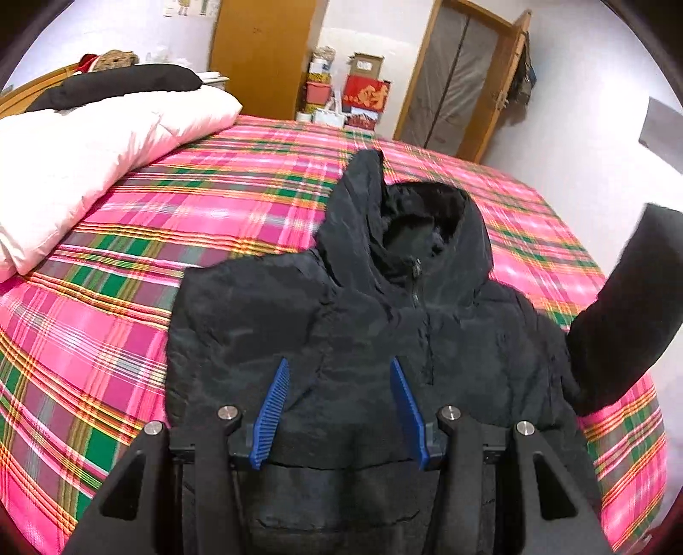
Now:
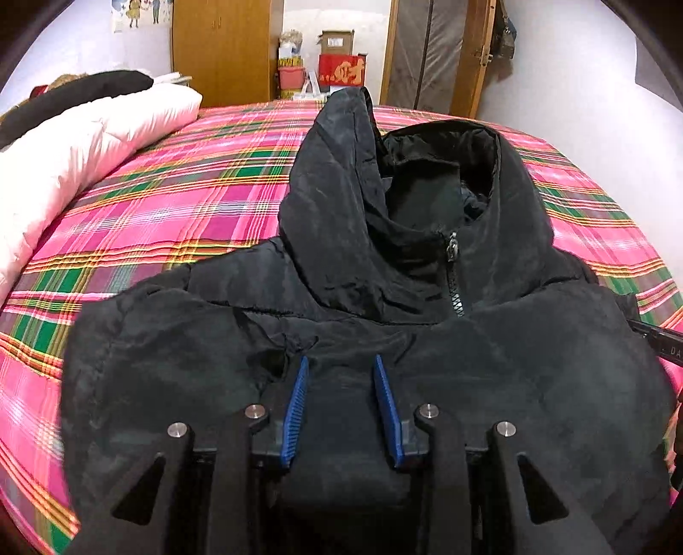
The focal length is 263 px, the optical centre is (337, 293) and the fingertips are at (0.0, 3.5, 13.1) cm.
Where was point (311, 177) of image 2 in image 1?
[339, 214]
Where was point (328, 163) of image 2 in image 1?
[349, 206]
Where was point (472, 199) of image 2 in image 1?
[439, 241]
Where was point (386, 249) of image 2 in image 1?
[379, 264]
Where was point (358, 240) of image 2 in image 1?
[364, 257]
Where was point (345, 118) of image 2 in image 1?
[364, 177]
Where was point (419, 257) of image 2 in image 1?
[396, 271]
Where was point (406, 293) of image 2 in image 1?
[387, 292]
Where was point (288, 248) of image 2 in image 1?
[323, 257]
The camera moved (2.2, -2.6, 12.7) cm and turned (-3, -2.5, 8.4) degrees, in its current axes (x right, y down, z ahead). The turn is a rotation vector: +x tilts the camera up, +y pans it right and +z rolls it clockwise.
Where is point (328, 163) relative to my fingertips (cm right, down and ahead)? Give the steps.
Match in image 1: (349, 206)
Lens distortion: too large to triangulate
Depth ~ 18.3 cm
Right of the camera ~ -0.7 cm
Down from the camera ~ -9.9 cm
From the fingertips = (right, down, depth) - fingertips = (-0.7, -9.9, 18.3) - (0.0, 3.5, 13.1) = (-0.7, -13.4, 5.2) cm
Would the fingertips close on that exact spot? no
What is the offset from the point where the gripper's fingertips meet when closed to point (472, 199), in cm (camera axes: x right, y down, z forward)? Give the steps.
Match in image 1: (439, 241)
Lens distortion: too large to triangulate
Depth ~ 20.3 cm
Right of the camera ~ 12.2 cm
Down from the camera ~ -8.4 cm
From the fingertips = (right, down, depth) - fingertips = (12.2, -8.4, 20.3) - (0.0, 3.5, 13.1) = (12.2, -11.9, 7.2) cm
Would the fingertips close on that exact spot? no
